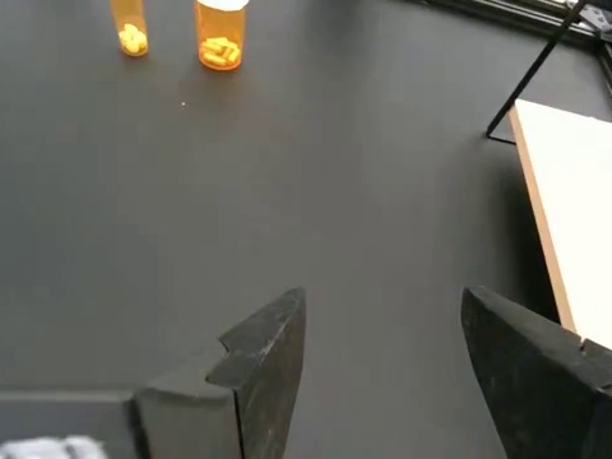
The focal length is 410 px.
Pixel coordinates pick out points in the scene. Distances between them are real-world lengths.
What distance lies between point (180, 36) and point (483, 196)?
0.311 meters

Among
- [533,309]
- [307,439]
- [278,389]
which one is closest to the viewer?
[278,389]

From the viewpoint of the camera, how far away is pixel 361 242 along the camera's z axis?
304 millimetres

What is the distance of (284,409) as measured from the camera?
0.083 m

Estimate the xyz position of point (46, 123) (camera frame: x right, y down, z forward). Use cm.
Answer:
(-18.6, -7.7, 31.4)

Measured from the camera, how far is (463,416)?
0.249 metres

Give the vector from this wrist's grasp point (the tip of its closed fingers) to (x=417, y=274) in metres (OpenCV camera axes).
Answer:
(0.062, 0.014, 0.190)

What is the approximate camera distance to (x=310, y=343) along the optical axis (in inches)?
10.19

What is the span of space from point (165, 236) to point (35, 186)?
9.0 centimetres

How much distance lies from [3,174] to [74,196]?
0.047m

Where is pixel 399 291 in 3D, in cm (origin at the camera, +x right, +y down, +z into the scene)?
(6.7, 4.4, 28.8)

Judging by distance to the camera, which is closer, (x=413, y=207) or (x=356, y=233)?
(x=356, y=233)

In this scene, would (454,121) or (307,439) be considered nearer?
(307,439)

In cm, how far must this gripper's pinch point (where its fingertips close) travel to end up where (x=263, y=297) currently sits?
17.1

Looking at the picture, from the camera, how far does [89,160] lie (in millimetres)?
303

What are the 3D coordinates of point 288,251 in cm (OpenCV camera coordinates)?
(-1.1, 1.6, 29.0)

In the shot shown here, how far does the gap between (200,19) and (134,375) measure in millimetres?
274

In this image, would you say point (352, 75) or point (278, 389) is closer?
point (278, 389)

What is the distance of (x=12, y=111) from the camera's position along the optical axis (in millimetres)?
314

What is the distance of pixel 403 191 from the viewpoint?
33.7 centimetres

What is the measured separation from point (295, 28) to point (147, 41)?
0.482 ft

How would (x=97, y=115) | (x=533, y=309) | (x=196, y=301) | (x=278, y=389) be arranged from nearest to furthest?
(x=278, y=389)
(x=196, y=301)
(x=533, y=309)
(x=97, y=115)

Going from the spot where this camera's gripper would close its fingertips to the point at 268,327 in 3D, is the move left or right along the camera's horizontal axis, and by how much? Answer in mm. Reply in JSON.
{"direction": "left", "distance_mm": 28}

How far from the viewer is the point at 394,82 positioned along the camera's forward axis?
412mm

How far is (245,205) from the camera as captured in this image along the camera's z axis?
30.4 cm

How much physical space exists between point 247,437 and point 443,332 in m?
0.241

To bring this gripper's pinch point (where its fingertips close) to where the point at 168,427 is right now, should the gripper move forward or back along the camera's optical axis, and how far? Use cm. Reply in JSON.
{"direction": "back", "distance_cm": 6.7}
